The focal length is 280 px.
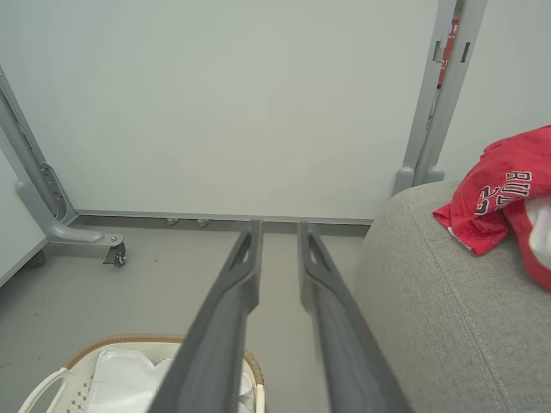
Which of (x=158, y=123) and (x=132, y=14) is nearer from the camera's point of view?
(x=132, y=14)

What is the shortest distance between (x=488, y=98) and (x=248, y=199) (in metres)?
0.591

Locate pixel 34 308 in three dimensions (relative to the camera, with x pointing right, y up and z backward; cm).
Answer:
(-61.6, -26.0, -66.6)

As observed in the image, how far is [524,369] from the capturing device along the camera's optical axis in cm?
18.9

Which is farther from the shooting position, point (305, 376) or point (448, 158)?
point (448, 158)

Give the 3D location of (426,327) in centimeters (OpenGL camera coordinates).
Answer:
(14.7, -11.7, -26.3)

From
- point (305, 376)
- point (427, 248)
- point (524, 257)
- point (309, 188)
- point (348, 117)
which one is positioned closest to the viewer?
point (524, 257)

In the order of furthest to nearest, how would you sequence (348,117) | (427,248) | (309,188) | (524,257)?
1. (309,188)
2. (348,117)
3. (427,248)
4. (524,257)

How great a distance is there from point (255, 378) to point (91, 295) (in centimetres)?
55.9

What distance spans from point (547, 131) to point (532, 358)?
0.698ft

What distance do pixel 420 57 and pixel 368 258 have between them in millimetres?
421

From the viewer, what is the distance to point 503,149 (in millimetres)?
289

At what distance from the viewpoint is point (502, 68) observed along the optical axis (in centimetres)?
55.8

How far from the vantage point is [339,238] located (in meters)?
0.845

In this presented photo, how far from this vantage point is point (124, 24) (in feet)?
1.952

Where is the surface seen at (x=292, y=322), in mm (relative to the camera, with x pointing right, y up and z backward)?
(39, -263, -616)

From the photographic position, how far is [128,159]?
76.3cm

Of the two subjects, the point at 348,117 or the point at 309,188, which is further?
the point at 309,188

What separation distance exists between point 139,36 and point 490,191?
0.690 metres

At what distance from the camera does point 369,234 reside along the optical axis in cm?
47.6

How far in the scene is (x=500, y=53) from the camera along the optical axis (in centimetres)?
54.6

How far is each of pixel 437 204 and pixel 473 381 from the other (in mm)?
223

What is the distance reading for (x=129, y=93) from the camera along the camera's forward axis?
67.0cm
